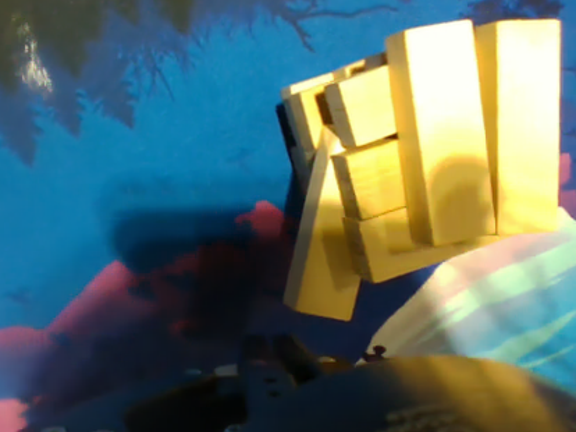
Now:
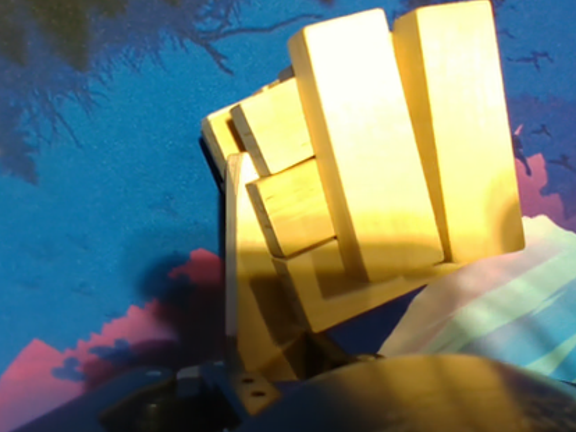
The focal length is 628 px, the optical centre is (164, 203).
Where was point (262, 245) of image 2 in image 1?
[337, 207]
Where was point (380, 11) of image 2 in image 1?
[468, 21]
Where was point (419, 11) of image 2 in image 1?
[499, 23]
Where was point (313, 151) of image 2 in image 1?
[396, 131]
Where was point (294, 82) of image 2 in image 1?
[386, 70]
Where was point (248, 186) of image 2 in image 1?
[335, 156]
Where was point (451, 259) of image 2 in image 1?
[497, 233]
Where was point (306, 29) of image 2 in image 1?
[407, 31]
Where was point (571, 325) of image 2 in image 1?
[569, 303]
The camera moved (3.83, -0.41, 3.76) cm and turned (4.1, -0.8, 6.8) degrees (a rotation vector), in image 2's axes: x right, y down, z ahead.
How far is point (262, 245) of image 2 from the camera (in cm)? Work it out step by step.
In image 1: (337, 207)
Lens distortion: small
Corrected for the turn = (337, 207) rotated by (-4.1, 0.8, -6.8) degrees = (349, 231)
Disparity in x = 349 - 262 = 87 px
Pixels from centre = 349 - 164 = 185 px
Depth = (focal length * move right - pixels from centre * move ahead) / disparity = (628 * 3.83 - 185 * 3.76) / 87 = (2405.24 - 695.6) / 87 = 1709.64 / 87 = 19.7 cm
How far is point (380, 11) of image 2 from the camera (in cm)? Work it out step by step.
In image 1: (468, 21)
Lens distortion: small
Corrected for the turn = (468, 21) rotated by (-4.1, 0.8, -6.8) degrees = (452, 33)
Disparity in x = 452 - 380 = 72 px
Pixels from centre = 452 - 164 = 288 px
Depth = (focal length * move right - pixels from centre * move ahead) / disparity = (628 * 3.83 - 288 * 3.76) / 72 = (2405.24 - 1082.88) / 72 = 1322.36 / 72 = 18.4 cm
